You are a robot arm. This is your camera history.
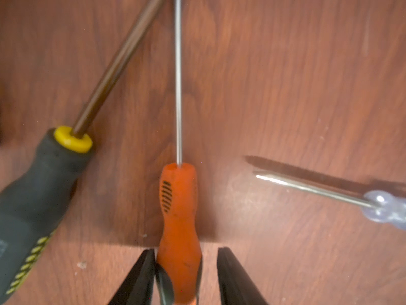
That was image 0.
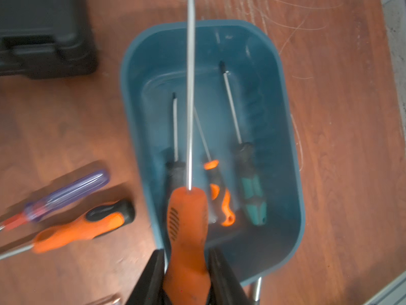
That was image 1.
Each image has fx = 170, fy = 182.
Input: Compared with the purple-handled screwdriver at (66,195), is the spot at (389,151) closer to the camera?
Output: nope
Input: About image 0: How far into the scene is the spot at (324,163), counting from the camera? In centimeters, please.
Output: 9.8 cm
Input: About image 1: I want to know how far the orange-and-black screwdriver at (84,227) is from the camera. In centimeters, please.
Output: 16.5 cm
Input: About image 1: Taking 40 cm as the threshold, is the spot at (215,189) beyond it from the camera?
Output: nope
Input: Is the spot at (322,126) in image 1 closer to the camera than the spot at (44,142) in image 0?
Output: nope
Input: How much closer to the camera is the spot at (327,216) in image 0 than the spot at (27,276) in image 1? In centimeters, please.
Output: 5.9 cm
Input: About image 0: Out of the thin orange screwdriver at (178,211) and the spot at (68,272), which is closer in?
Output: the thin orange screwdriver at (178,211)
